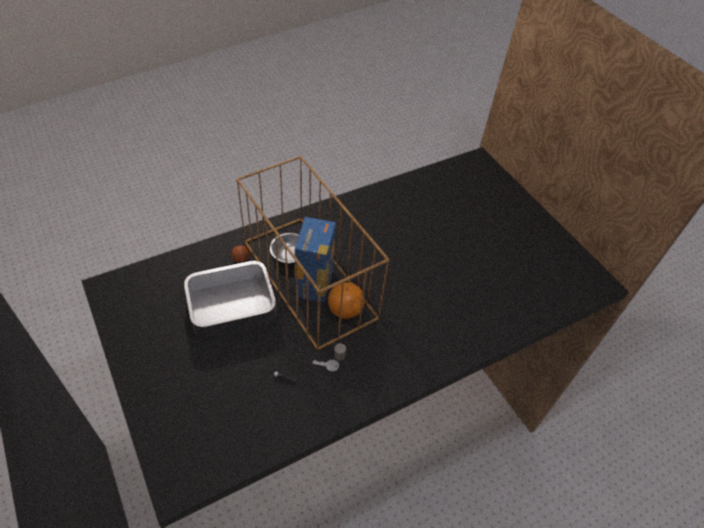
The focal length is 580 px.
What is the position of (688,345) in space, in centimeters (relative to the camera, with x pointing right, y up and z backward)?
(137.2, -33.2, -236.2)

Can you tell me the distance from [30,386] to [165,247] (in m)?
1.344

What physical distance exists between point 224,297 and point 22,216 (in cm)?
173.3

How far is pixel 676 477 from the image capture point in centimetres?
200.8

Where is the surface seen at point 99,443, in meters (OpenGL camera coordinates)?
(-0.809, -0.575, -1.859)

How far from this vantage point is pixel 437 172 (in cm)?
167.6

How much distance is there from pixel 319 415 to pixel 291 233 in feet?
1.576

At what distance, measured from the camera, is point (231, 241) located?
146.2 centimetres

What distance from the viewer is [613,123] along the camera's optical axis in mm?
1308

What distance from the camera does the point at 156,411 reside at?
1165mm

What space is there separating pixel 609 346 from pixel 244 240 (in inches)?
63.98

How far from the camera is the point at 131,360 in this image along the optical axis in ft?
4.048

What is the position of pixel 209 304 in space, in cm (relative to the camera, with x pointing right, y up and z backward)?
(-32.7, -9.2, -133.4)

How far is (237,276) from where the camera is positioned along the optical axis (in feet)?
4.483

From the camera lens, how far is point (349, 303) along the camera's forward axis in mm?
1281

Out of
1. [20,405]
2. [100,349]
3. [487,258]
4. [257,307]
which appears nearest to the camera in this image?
[20,405]

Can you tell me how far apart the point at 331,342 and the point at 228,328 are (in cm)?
22.7

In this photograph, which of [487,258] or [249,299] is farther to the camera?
[487,258]

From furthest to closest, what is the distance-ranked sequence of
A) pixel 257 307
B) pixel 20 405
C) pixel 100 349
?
pixel 100 349
pixel 257 307
pixel 20 405

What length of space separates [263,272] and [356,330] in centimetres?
25.6

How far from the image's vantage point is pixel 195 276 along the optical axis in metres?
1.320
